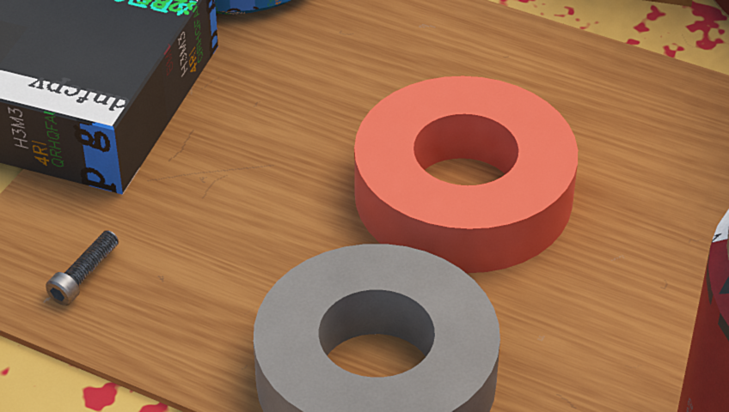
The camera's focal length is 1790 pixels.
**Is it the spot at (574, 30) or the bolt @ (80, 269) that's closer to the camera?**
bolt @ (80, 269)

**how far the bolt @ (80, 269) from the spot at (574, 30)
(Unit: inches) No need to be exact. Just the number.**
8

**In this picture, how far from the camera is the spot at (307, 321), in inches? No need to be exact. Just the number.**
19

**What's the z-distance of the spot at (248, 342) from the camera, in inches? No need to be exact. Just the number.**
20

**What's the distance to the spot at (532, 153) from the camera position, in inches? No need to be exact. Just the number.**
21

